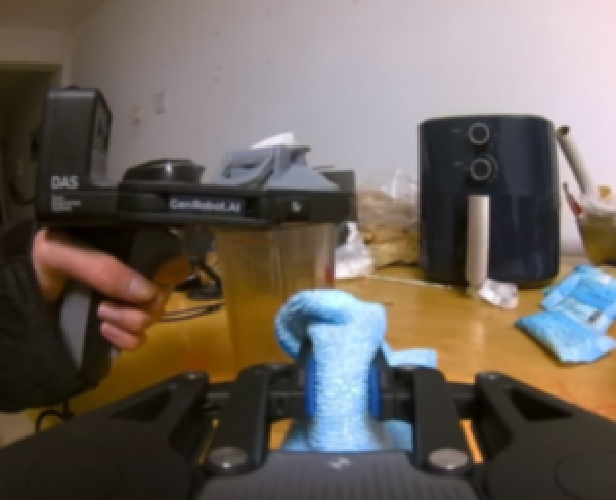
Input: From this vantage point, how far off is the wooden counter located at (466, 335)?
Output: Around 400 millimetres
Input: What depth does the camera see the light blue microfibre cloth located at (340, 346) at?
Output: Around 114 millimetres
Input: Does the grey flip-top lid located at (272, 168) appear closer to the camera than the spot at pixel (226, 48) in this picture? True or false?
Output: True
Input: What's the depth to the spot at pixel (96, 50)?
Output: Around 1991 millimetres
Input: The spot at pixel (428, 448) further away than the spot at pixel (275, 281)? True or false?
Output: False
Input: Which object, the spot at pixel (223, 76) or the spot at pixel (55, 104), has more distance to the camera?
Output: The spot at pixel (223, 76)
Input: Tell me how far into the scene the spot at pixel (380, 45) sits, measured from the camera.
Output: Around 1018 millimetres
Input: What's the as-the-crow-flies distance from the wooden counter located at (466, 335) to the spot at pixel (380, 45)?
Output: Around 954 millimetres
